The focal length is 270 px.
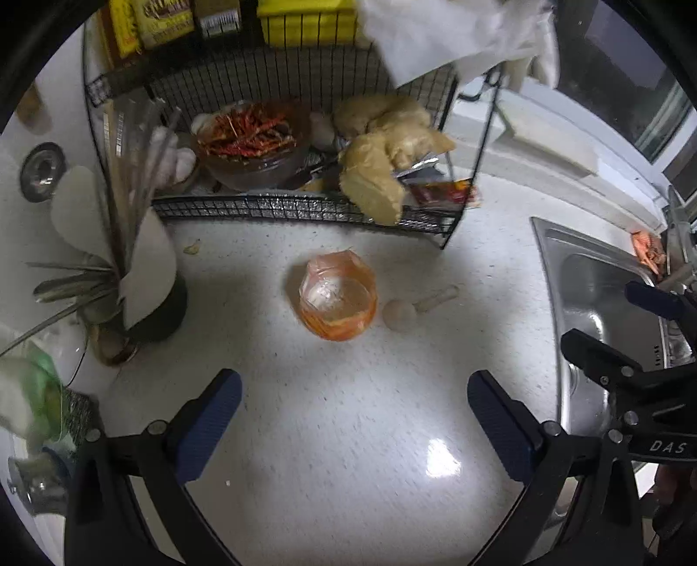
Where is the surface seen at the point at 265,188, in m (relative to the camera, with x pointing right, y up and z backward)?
(-0.084, 0.101, -0.235)

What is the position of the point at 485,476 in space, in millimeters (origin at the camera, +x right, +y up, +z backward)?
(130, -181, -190)

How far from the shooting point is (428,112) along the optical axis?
0.819 feet

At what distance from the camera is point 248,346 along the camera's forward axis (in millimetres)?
231

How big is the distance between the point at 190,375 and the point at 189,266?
119mm

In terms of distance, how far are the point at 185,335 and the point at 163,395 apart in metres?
0.070

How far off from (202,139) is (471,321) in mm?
345

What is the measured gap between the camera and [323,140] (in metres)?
0.247

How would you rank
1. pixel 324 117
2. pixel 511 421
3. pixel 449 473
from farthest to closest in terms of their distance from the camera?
pixel 324 117, pixel 449 473, pixel 511 421

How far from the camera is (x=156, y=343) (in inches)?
8.75

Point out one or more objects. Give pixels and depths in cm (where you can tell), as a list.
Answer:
- black wire rack (305, 209)
- white speckled counter (349, 414): 21.4 cm
- crumpled orange plastic bag (336, 300): 24.5 cm
- dark utensil holder (168, 316): 20.3 cm
- small pale plastic spoon (413, 307): 25.2 cm

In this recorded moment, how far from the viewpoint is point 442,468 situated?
7.69 inches

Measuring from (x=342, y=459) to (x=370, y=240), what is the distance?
216mm

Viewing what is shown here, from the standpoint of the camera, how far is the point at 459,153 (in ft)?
1.001

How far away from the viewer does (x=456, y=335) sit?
0.244 meters

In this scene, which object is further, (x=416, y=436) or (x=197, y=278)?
(x=197, y=278)

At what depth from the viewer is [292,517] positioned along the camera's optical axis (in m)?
0.172

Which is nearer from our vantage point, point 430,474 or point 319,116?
point 430,474
